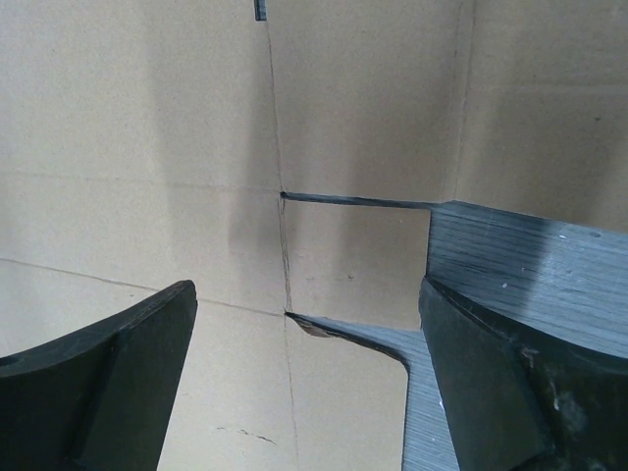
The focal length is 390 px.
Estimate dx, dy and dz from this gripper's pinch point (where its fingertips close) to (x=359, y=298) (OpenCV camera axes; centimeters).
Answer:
(2.3, 0.7, 1.1)

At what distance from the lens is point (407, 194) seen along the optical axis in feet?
0.44

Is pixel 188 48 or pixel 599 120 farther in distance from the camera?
pixel 188 48

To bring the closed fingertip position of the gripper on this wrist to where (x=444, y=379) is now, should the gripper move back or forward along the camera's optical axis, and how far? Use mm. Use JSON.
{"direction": "back", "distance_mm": 28}

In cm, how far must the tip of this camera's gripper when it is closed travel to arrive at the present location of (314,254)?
1.6

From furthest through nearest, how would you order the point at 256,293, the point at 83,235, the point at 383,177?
the point at 83,235, the point at 256,293, the point at 383,177

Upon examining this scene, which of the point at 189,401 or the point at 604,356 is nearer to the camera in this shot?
the point at 604,356

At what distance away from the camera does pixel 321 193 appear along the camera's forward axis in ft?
0.48

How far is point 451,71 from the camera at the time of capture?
114 mm

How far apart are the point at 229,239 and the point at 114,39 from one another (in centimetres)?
9.3

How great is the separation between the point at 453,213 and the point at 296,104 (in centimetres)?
6.7

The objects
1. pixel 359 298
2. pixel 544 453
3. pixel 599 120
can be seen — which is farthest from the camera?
pixel 359 298

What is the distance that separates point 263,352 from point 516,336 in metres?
0.13

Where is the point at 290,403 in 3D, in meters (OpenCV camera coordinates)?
(-0.009, 0.087, 0.205)

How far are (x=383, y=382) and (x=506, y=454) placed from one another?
3.67 inches

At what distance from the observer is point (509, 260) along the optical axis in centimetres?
13.1

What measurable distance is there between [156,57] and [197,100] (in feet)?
0.08

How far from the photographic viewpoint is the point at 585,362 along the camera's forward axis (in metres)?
0.07

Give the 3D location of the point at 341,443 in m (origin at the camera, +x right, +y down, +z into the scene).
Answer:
(0.018, 0.108, 0.203)

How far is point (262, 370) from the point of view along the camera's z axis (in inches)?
7.96

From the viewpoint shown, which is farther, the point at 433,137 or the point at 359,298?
the point at 359,298

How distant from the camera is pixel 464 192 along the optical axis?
0.13 m

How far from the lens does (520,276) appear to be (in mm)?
132

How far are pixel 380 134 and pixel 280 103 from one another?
0.04m

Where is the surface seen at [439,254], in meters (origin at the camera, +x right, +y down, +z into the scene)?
(0.047, 0.005, 0.140)

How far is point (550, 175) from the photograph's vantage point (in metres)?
0.12

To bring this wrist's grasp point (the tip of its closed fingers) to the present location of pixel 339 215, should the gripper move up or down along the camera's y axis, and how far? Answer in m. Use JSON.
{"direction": "up", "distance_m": 0.027}
